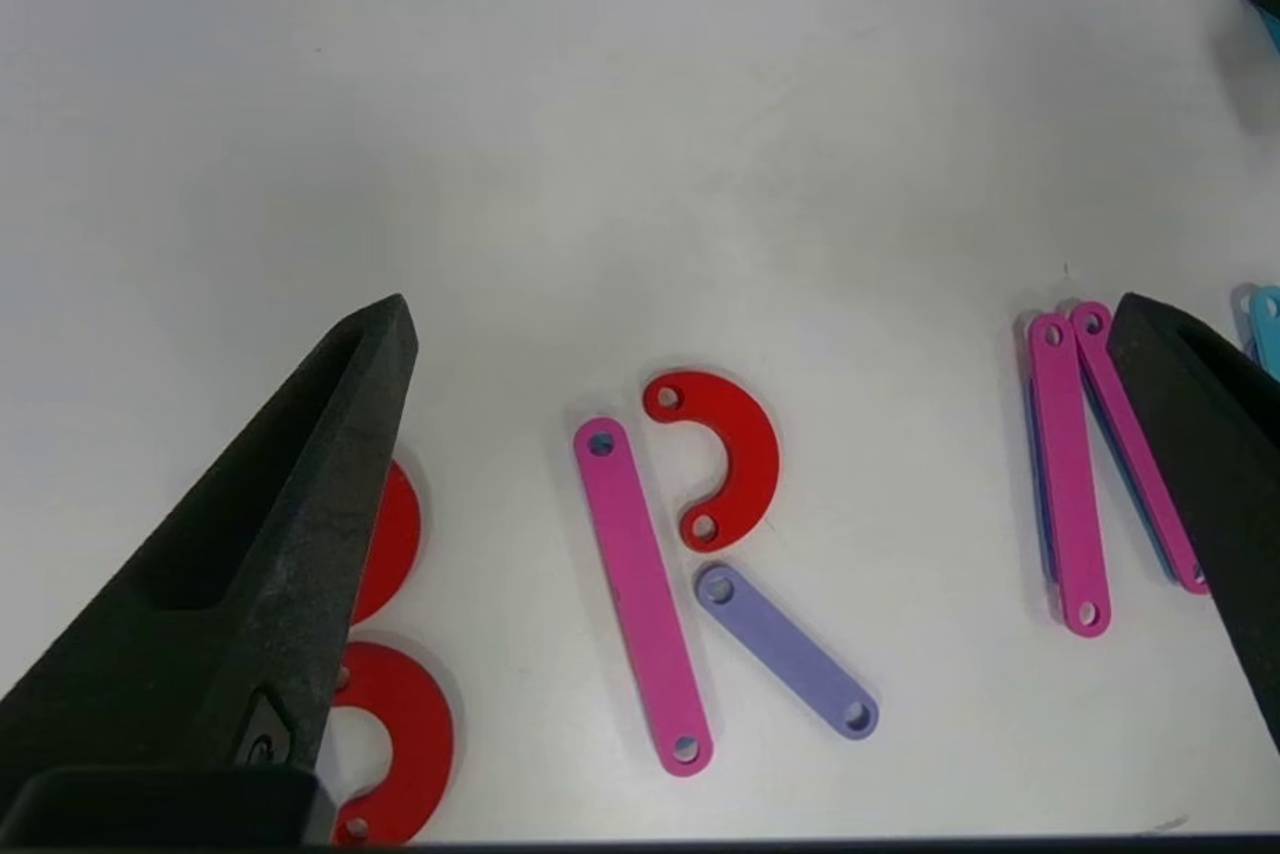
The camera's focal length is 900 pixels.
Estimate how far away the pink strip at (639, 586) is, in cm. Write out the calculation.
Physical span: about 13.1 cm
Endpoints: (594, 420), (690, 774)
Apparent span = sqrt((690 - 594)^2 + (774 - 420)^2) = 367 px
Depth = focal length * physical span / apparent span = 900 * 13.1 / 367 = 32.1 cm
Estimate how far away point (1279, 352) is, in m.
0.39
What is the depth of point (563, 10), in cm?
35.8
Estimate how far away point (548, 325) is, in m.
0.34
